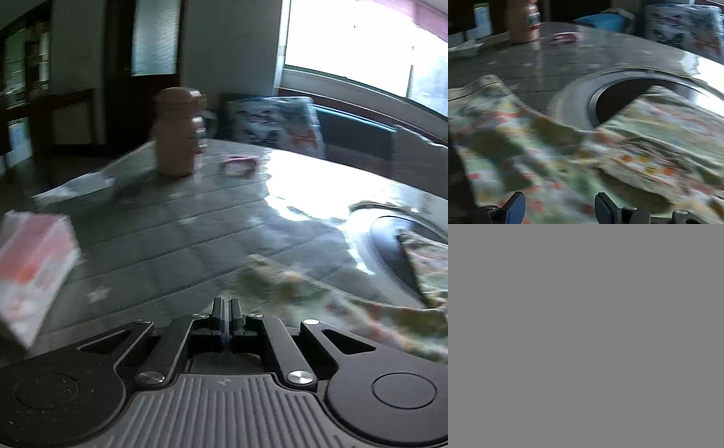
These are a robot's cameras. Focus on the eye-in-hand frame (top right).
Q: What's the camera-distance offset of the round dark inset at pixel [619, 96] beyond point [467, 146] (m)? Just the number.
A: 0.117
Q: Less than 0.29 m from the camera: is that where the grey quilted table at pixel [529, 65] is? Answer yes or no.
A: no
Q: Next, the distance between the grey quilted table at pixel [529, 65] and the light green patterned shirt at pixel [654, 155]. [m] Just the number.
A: 0.313
